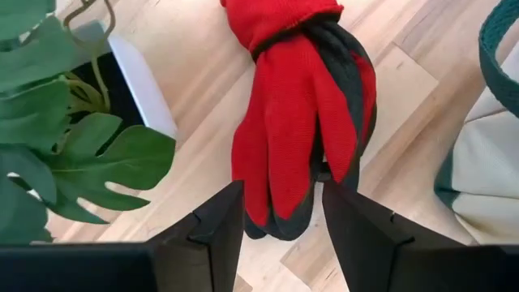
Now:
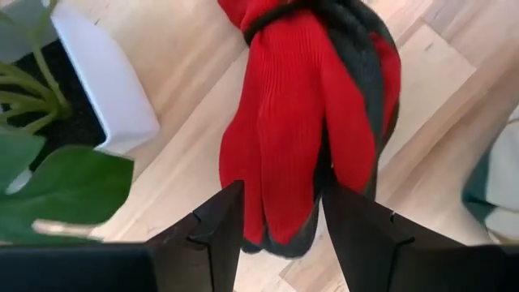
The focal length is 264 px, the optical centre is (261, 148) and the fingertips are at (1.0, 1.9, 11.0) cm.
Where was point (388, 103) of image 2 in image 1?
[367, 107]
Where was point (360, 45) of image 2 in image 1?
[344, 61]
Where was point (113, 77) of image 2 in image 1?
[146, 85]
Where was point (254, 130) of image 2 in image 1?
[261, 127]
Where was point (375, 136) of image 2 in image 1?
[357, 133]
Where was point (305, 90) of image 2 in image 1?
[302, 95]
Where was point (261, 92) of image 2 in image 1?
[266, 98]
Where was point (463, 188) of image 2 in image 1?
[434, 180]
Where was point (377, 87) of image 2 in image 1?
[358, 93]
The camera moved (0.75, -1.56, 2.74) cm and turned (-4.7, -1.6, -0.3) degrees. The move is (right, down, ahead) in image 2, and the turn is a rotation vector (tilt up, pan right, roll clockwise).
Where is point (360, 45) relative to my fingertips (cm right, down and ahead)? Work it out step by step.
Match in image 1: (344, 61)
Lens distortion: small
Without the rotation = (344, 61) rotated by (4.7, 1.6, 0.3) degrees = (355, 36)
Shift in y = 36 - 45 = -9 px, too small to triangulate
Depth ≈ 10.6 cm
Right of the camera = (x - centre x) · depth / focal length = (360 - 261) · 10.6 / 264 = 4.0 cm
Down from the camera = (y - centre y) · depth / focal length = (45 - 148) · 10.6 / 264 = -4.1 cm
From the fingertips = (right, down, depth) - fingertips = (4.0, -4.1, 10.6) - (1.0, 1.9, 11.0) = (3.0, -6.0, -0.4) cm
Is that point where the fingertips would close? no
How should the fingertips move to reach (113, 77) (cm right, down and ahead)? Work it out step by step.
Match in image 1: (146, 85)
Lens distortion: small
Without the rotation = (146, 85) rotated by (4.7, 1.6, 0.3) degrees = (153, 62)
Shift in x = 153 - 113 = 40 px
Pixels from centre = 153 - 261 = -108 px
Depth = (focal length · move right - pixels from centre · move ahead) / shift = (264 · 0.75 - (-108) · 2.74) / 40 = (198 - (-295.92)) / 40 = 493.92 / 40 = 12.3 cm
Right of the camera = (x - centre x) · depth / focal length = (113 - 261) · 12.3 / 264 = -6.9 cm
Down from the camera = (y - centre y) · depth / focal length = (77 - 148) · 12.3 / 264 = -3.3 cm
From the fingertips = (right, down, depth) - fingertips = (-6.9, -3.3, 12.3) - (1.0, 1.9, 11.0) = (-7.9, -5.2, 1.3) cm
Is that point where the fingertips would close? no
